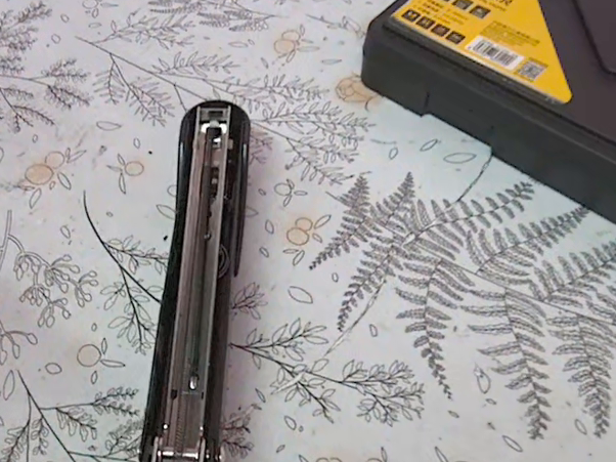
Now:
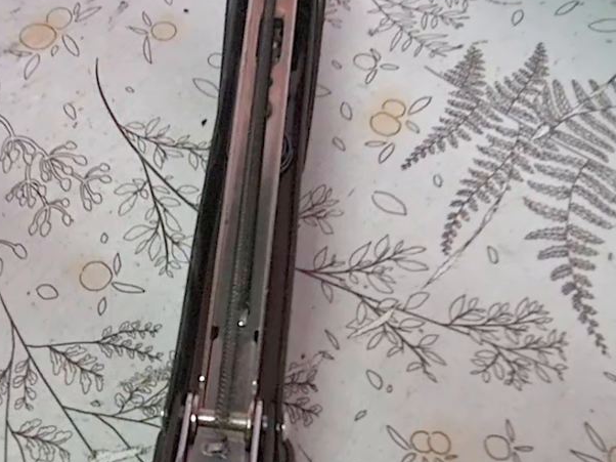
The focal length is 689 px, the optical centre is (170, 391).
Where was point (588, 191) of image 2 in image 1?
[441, 281]
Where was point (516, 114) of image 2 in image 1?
[391, 226]
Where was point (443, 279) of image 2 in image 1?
[338, 348]
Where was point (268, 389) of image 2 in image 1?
[210, 431]
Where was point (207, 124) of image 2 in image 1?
[167, 240]
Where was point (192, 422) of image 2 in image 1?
[158, 456]
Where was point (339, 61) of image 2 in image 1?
[264, 189]
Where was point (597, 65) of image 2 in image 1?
[449, 188]
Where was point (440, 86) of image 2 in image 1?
[337, 207]
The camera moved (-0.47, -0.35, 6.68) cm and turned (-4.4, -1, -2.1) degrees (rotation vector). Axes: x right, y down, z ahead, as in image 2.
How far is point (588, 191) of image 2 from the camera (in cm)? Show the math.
Match in image 1: (441, 281)
Lens distortion: small, but non-square pixels can throw off triangulation
Estimated depth ≈ 18.3 cm
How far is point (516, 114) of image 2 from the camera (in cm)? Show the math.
Match in image 1: (391, 226)
Lens distortion: small, but non-square pixels can throw off triangulation
Estimated depth ≈ 19.6 cm
